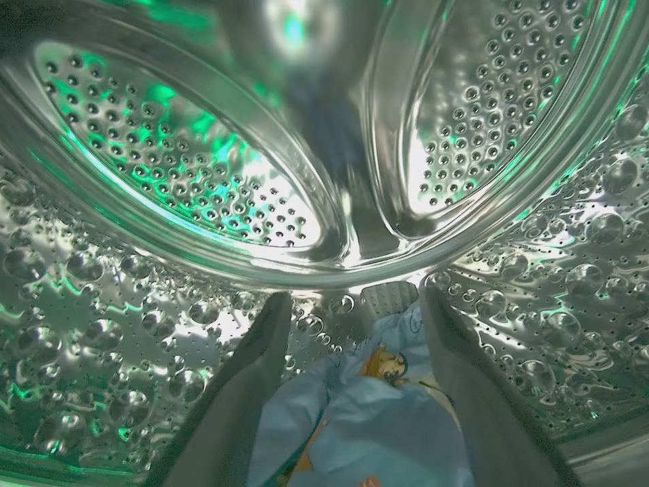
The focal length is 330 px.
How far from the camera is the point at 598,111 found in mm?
229

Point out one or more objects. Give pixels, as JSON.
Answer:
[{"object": "blue printed garment", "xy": [376, 419]}]

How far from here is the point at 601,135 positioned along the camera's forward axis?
0.754 feet

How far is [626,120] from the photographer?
0.708ft

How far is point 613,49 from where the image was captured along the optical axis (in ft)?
0.70
